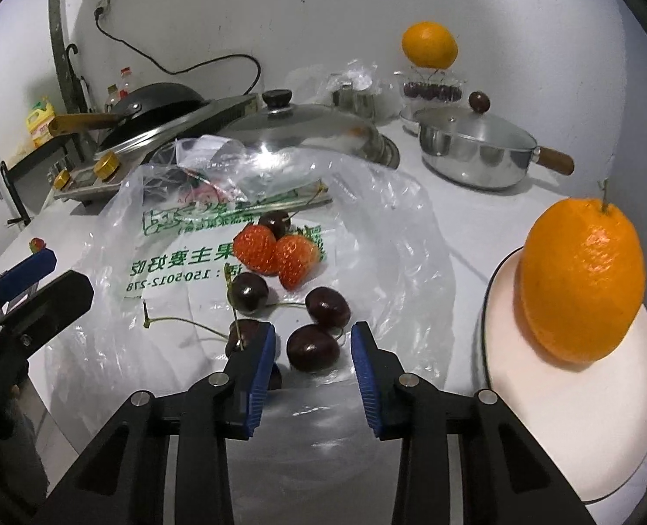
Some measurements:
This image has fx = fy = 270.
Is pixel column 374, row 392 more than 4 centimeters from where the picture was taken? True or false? True
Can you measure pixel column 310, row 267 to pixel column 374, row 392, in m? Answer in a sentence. The distance separating pixel column 310, row 267 and pixel column 374, row 392 is roughly 0.12 meters.
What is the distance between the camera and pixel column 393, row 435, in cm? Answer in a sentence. Pixel column 393, row 435 appears at a camera distance of 7 centimeters.
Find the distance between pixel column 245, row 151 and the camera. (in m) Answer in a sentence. Pixel column 245, row 151 sits 0.24 meters from the camera.
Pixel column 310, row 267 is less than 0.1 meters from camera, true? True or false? False
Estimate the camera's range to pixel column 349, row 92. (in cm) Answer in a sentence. Seen from the camera, pixel column 349, row 92 lies at a depth of 40 centimeters.
